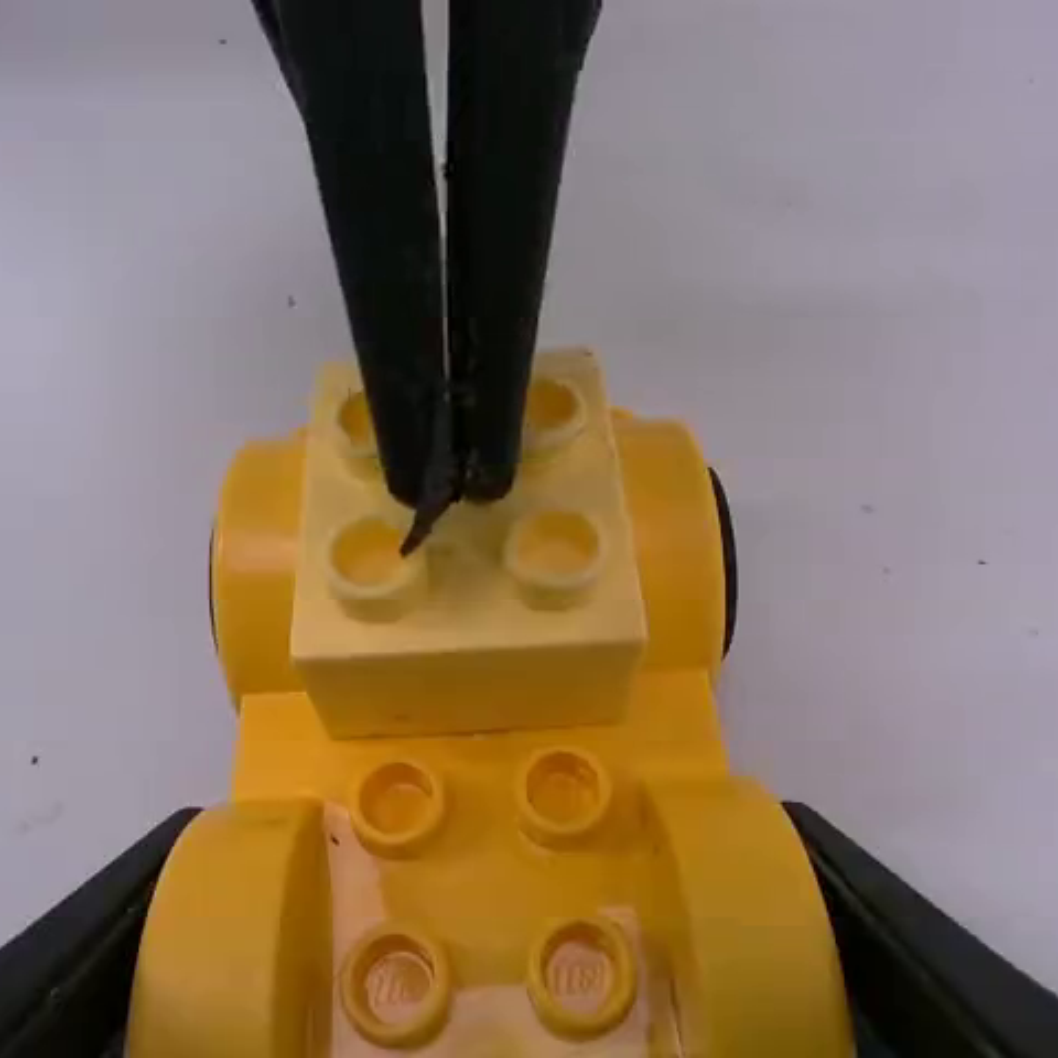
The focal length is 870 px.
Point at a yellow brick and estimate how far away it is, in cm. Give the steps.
Pixel: (543, 649)
Edge pixels: (299, 554), (631, 534)
Apparent size = √((631 − 299)² + (554 − 534)²) = 333 px
Real size ≈ 3.1 cm
Depth = focal length × real size / apparent size = 870 × 3.1 / 333 = 8.1 cm
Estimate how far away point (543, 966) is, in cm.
7.4
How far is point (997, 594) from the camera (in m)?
0.123
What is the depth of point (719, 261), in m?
0.171
